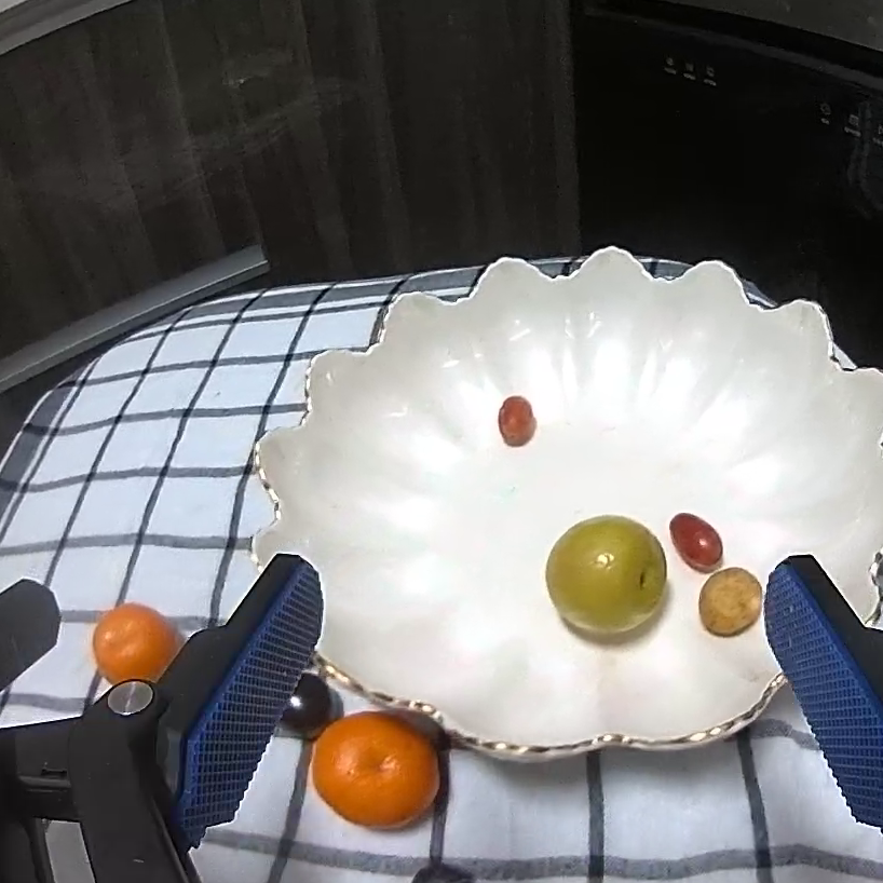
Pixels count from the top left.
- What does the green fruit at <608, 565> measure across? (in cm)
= 4.7
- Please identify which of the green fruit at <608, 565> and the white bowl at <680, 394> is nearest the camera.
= green fruit
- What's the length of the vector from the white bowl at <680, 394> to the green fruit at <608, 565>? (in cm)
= 14.5
